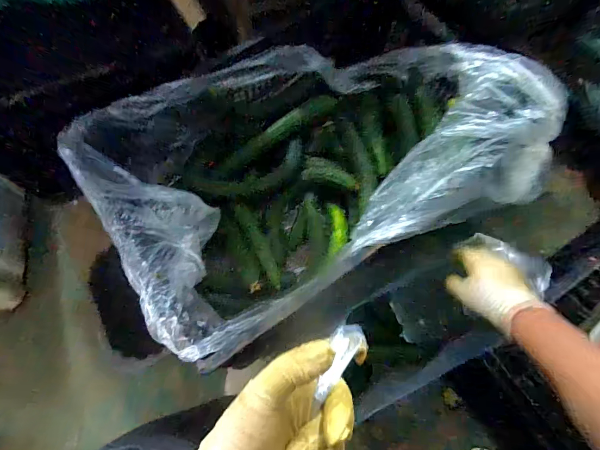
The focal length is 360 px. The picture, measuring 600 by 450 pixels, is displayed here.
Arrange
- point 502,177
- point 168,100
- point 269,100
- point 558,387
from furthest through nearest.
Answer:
point 269,100 → point 168,100 → point 502,177 → point 558,387

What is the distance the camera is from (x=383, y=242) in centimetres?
44.3

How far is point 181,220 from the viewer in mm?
511

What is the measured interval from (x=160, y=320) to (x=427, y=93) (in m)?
0.569

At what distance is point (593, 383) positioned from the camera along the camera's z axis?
1.161 feet

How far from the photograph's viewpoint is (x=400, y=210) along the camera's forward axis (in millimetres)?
476

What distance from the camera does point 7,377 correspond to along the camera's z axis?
761mm

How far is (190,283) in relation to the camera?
0.492 m

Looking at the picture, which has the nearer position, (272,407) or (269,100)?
(272,407)

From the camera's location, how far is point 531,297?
1.432ft

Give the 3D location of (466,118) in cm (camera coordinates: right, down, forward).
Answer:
(23.7, -15.2, 50.6)

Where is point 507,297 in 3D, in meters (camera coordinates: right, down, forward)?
(0.261, 0.091, 0.446)

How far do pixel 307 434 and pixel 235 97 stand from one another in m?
0.556

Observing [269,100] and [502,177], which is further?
[269,100]

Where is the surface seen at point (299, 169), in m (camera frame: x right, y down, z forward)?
(-0.002, -0.104, 0.667)

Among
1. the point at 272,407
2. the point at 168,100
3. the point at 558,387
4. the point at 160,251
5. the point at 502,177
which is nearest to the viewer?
the point at 272,407

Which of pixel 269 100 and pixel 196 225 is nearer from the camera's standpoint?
pixel 196 225

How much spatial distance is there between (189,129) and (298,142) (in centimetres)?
20.0

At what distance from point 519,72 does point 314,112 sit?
33.8 cm

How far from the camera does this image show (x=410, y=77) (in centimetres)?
64.6

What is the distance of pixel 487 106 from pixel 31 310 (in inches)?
39.06

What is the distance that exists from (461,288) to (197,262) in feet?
1.234

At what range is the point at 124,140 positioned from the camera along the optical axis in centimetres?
54.1
